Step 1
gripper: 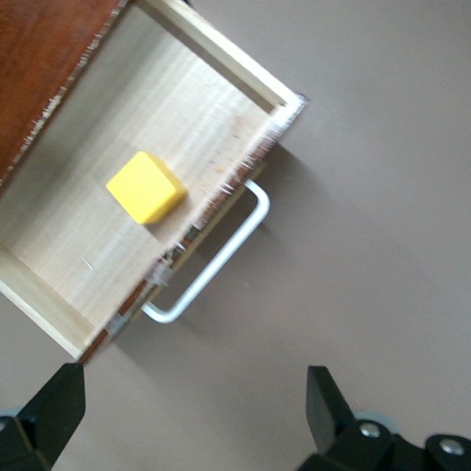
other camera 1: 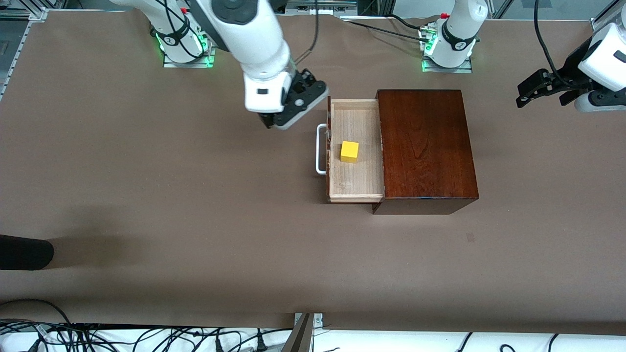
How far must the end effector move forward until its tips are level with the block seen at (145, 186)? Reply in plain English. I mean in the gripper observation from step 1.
It's 19.4 cm.

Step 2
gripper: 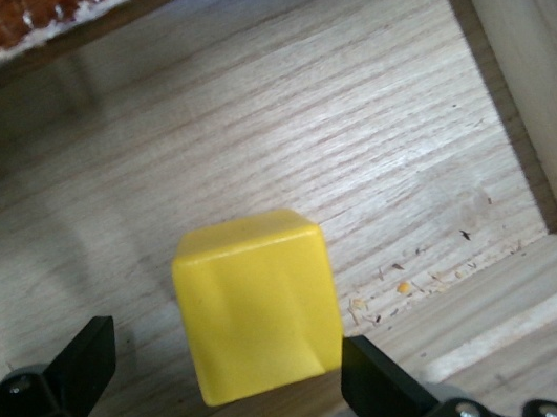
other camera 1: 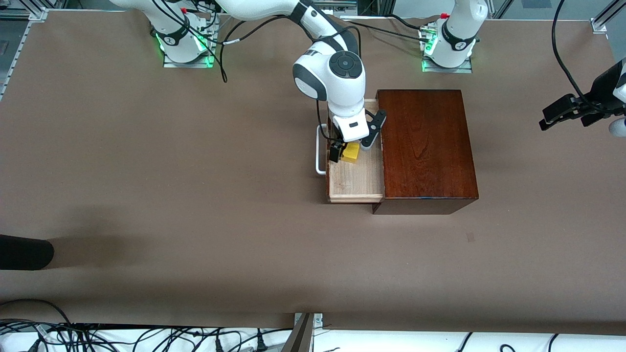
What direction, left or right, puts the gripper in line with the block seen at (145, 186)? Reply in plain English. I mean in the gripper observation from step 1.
I'd say left.

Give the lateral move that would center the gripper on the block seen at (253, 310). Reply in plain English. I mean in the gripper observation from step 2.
It comes to 0.7 cm to the right.

